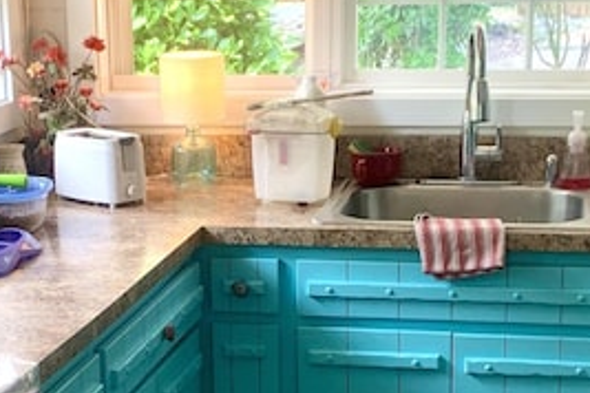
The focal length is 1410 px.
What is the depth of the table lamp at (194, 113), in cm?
356.1
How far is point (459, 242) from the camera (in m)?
3.00
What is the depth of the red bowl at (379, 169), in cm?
349.8
